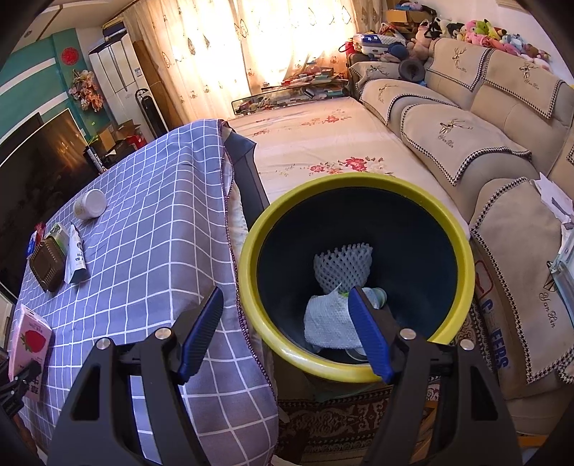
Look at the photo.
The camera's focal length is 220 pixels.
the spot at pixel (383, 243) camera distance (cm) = 29
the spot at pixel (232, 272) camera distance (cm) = 23
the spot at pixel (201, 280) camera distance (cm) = 18
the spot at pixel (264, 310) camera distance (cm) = 18
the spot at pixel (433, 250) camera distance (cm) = 21
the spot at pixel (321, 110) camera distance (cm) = 173
